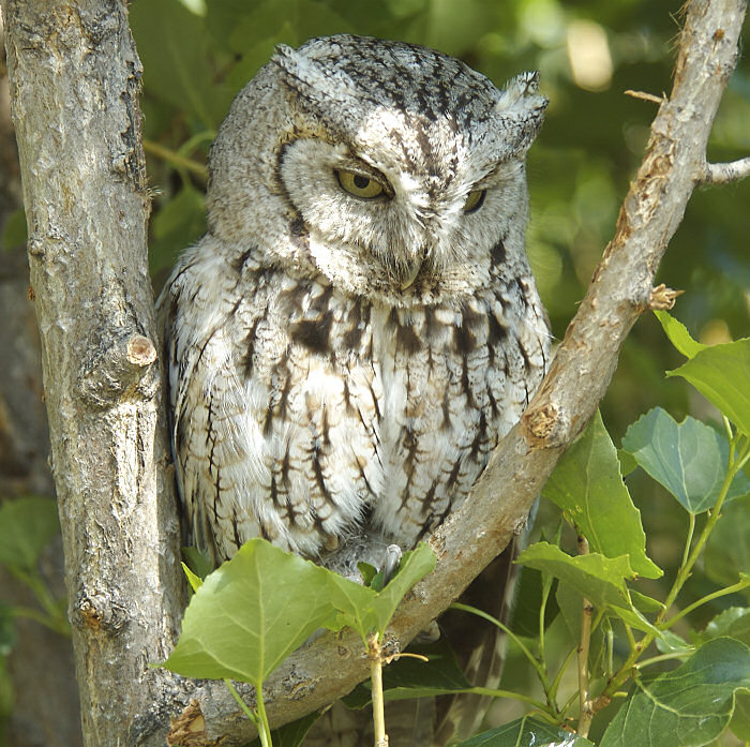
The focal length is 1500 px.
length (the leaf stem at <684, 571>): 0.077 m
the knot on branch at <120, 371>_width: 0.018 m
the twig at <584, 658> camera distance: 0.395 m
